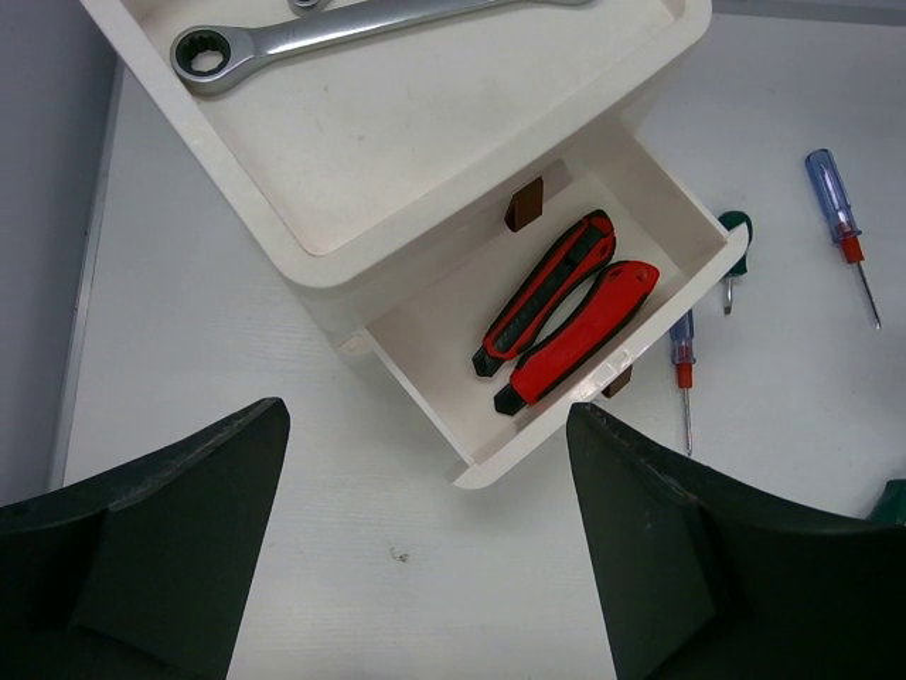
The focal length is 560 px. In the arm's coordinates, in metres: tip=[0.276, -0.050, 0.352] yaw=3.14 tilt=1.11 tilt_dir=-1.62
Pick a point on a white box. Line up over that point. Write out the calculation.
White box: pixel (373, 159)
Where the gripper would land: (406, 458)
Offset right in the picture ≈ -0.023 m
Offset up in the picture ≈ 0.136 m
Picture right, in the arm's axes = (cos(yaw), sin(yaw)) = (cos(3.14), sin(3.14)) = (-1.000, 0.002)
Picture up, in the arm's axes = (-sin(yaw), cos(yaw)) = (-0.002, -1.000)
Move = offset right × picture right + offset up × picture up = -0.023 × (-1.000, 0.002) + 0.136 × (-0.002, -1.000) = (0.023, -0.136) m
New position = tip + move = (0.276, -0.050) + (0.023, -0.136) = (0.299, -0.186) m
Length of the move = √(0.023² + (-0.136)²) = 0.138 m
Lined up to begin with (within 0.02 m)? 0.138 ≥ 0.02, so no
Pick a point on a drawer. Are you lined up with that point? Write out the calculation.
Drawer: pixel (426, 339)
Where the gripper would land: (406, 458)
Offset right in the picture ≈ 0.012 m
Offset up in the picture ≈ 0.084 m
Picture right, in the arm's axes = (cos(yaw), sin(yaw)) = (cos(3.14), sin(3.14)) = (-1.000, 0.002)
Picture up, in the arm's axes = (-sin(yaw), cos(yaw)) = (-0.002, -1.000)
Move = offset right × picture right + offset up × picture up = 0.012 × (-1.000, 0.002) + 0.084 × (-0.002, -1.000) = (-0.012, -0.084) m
New position = tip + move = (0.276, -0.050) + (-0.012, -0.084) = (0.264, -0.134) m
Length of the move = √((-0.012)² + (-0.084)²) = 0.085 m
Lined up (within 0.02 m)? 0.085 ≥ 0.02, so no
